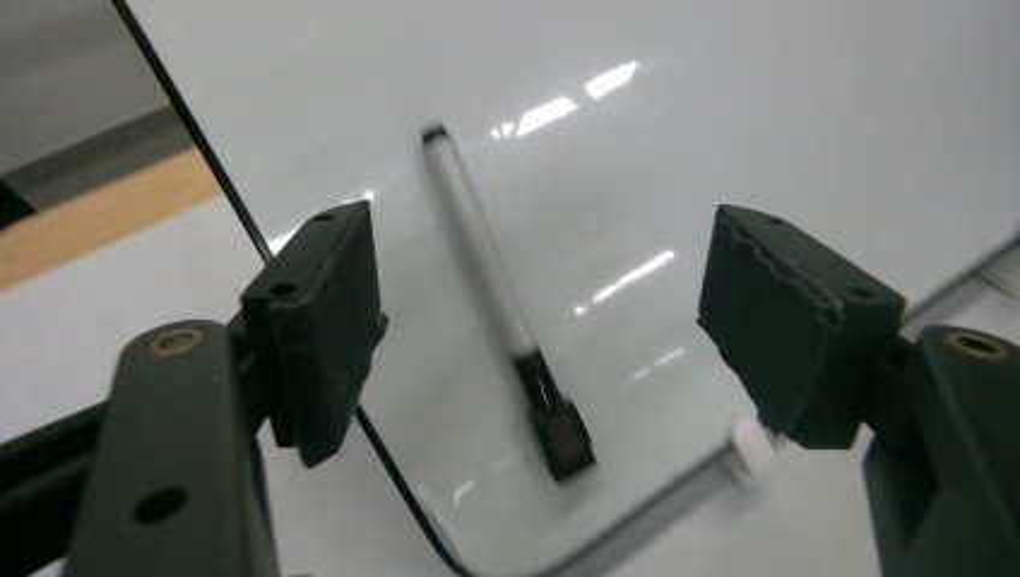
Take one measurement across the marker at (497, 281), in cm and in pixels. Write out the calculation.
Real size ≈ 12.0 cm
Opposite edges: (433, 128), (577, 472)
Apparent size = √((577 - 433)² + (472 - 128)²) = 373 px
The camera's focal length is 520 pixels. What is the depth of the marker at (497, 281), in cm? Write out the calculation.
Distance = focal length · real size / apparent size = 520 · 12.0 / 373 = 16.7 cm
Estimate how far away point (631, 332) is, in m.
0.185
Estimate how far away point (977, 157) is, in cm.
22.5
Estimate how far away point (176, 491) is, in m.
0.053
